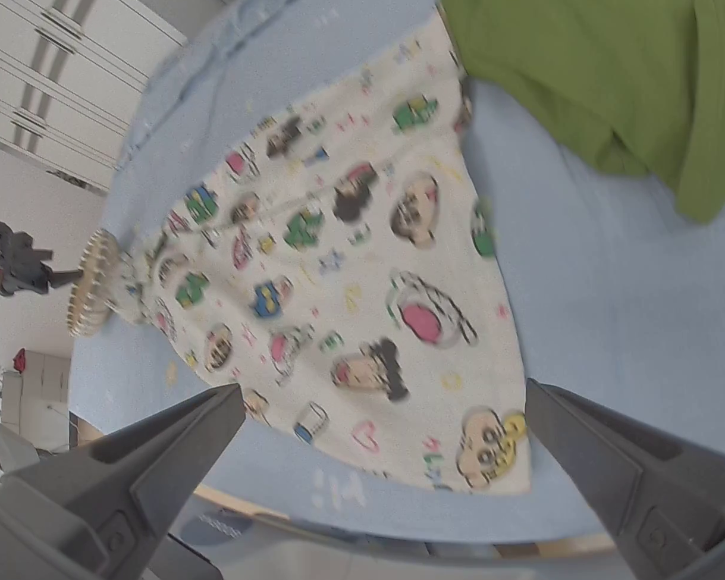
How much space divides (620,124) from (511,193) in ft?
0.285

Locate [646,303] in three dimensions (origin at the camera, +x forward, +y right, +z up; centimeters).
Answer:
(14.0, 16.6, -1.5)

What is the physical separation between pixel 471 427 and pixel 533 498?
61mm

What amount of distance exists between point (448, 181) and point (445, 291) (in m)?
0.077

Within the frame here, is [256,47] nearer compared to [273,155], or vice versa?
[273,155]

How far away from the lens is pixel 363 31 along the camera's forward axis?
1.096ft

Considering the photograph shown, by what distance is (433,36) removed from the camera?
21.2 cm

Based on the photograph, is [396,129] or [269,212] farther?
[269,212]

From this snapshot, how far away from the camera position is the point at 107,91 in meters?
1.143

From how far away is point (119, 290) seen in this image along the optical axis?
43.7 cm

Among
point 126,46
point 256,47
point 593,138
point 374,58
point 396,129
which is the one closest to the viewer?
point 593,138

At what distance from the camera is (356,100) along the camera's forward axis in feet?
0.963

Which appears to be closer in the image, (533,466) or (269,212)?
(533,466)

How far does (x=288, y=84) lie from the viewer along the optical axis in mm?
402

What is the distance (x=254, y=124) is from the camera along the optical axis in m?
0.423

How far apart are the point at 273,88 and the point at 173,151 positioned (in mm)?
378

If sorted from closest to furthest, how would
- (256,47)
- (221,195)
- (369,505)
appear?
(369,505) < (221,195) < (256,47)

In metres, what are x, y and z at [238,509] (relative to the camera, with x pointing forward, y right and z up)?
(0.285, -0.131, -0.235)

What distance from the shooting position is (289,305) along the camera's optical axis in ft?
0.942

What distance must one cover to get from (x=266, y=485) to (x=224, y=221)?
30.3 cm

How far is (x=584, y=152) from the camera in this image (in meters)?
0.158

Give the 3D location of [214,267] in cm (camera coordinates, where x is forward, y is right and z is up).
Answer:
(37.4, -19.0, 2.5)

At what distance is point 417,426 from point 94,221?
3855 mm
